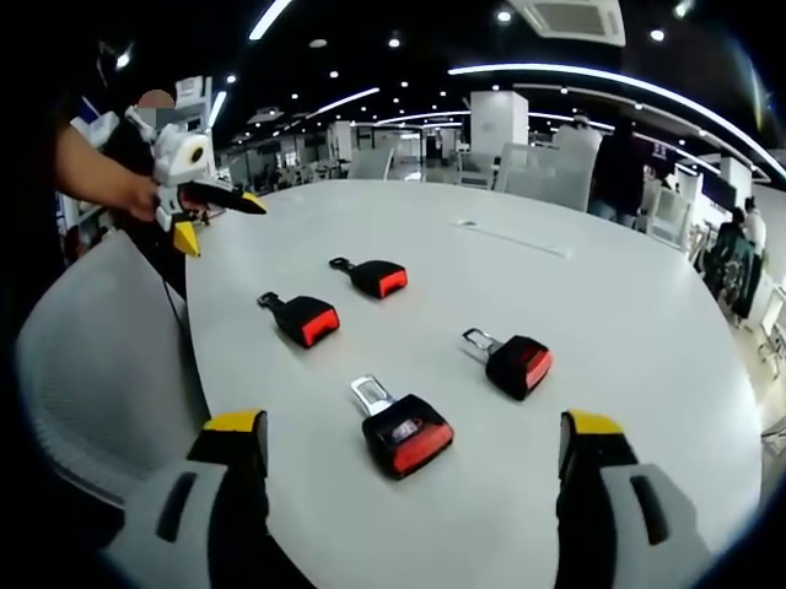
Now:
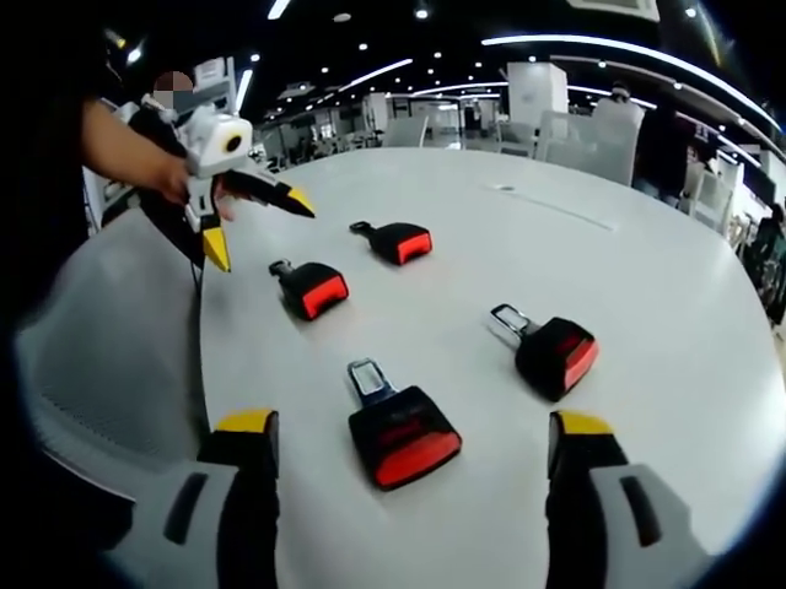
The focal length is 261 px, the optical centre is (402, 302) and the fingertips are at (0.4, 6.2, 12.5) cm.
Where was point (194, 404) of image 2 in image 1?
[198, 423]
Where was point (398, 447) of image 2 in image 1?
[407, 440]
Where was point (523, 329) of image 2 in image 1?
[490, 347]
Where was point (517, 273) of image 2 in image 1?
[481, 301]
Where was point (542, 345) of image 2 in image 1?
[506, 357]
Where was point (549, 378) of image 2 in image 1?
[514, 383]
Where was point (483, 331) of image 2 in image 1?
[457, 352]
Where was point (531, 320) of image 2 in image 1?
[495, 340]
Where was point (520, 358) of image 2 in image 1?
[489, 370]
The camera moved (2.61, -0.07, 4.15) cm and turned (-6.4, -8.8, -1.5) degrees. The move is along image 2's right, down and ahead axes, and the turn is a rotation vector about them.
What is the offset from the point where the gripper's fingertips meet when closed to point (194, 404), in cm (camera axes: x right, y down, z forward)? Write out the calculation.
Same point in image 1: (198, 423)
Lens distortion: too large to triangulate
Estimated depth ~ 17.0 cm
Right of the camera ~ -19.3 cm
Down from the camera ~ 9.5 cm
From the fingertips = (right, down, depth) - fingertips = (-19.3, 9.5, 17.0) - (0.4, 6.2, 12.5) = (-19.7, 3.3, 4.5) cm
Between the fingers? no
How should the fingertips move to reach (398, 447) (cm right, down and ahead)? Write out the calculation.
Same point in image 1: (407, 440)
Lens distortion: large, but it has little effect on this depth
Corrected for the turn = (407, 440) rotated by (6.4, 8.8, 1.5) degrees = (443, 407)
Shift in x = 443 - 398 = 45 px
Pixels from centre = 443 - 402 = 41 px
Depth = (focal length * move right - pixels from centre * move ahead) / shift = (261 * 2.61 - 41 * 4.15) / 45 = (681.21 - 170.15) / 45 = 511.06 / 45 = 11.4 cm
Right of the camera ~ -0.2 cm
Down from the camera ~ 7.2 cm
From the fingertips = (right, down, depth) - fingertips = (-0.2, 7.2, 11.4) - (0.4, 6.2, 12.5) = (-0.6, 1.0, -1.1) cm
Between the fingers? maybe
